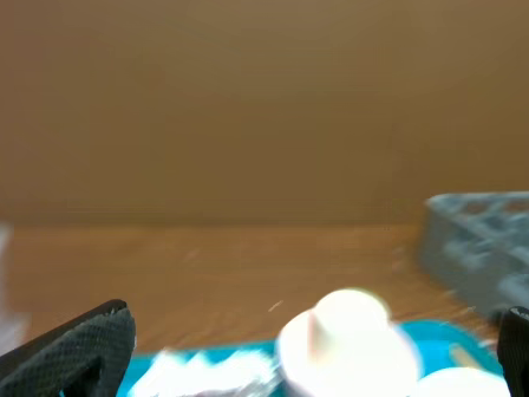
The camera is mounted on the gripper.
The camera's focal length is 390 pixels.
| the teal tray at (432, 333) from fingertips, gripper axes | Right: 13.0 cm, then down: 26.6 cm, then forward: 24.3 cm. |
